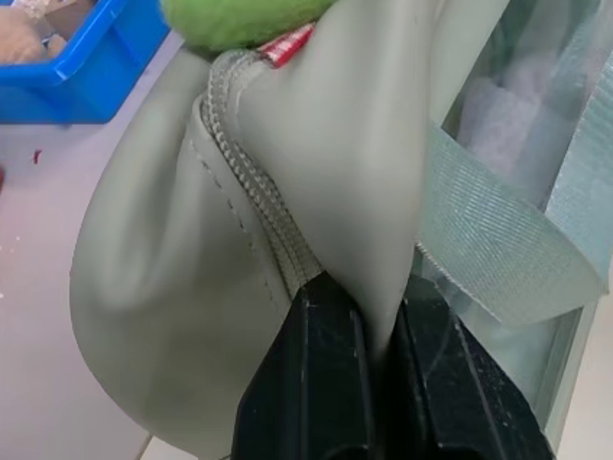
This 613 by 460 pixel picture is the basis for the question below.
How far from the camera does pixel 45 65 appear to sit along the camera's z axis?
0.378 metres

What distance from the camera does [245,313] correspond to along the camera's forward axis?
0.103 m

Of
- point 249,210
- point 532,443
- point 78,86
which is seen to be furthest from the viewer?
point 78,86

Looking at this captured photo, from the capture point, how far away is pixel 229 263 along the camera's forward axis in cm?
9.8

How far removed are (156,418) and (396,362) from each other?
0.218 feet

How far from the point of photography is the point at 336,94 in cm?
8.3

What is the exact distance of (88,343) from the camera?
0.104 meters

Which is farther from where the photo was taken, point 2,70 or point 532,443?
point 2,70

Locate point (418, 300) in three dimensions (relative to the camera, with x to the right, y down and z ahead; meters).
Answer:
(0.015, 0.009, 0.076)

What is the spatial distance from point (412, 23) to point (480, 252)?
0.159 ft

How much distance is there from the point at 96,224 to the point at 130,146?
0.015 meters

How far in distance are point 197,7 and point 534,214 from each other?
7.5 centimetres

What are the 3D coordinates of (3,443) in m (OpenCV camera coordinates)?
(-0.154, 0.109, 0.286)

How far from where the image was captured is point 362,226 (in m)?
0.073

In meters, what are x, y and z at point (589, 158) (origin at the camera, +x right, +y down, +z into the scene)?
(0.080, -0.020, 0.161)

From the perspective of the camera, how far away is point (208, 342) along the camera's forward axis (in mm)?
106

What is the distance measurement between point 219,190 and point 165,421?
5.5 cm

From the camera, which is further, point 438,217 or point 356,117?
point 438,217

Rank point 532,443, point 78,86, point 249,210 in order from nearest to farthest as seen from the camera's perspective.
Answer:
point 532,443 < point 249,210 < point 78,86

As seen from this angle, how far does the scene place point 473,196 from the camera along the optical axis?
0.348 feet

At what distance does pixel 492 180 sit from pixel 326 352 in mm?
56

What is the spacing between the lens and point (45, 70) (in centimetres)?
37.6

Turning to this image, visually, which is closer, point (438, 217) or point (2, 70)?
point (438, 217)
